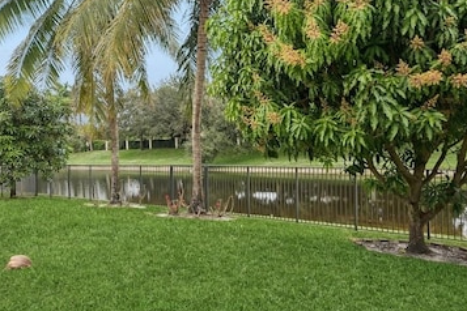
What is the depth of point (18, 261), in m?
5.646
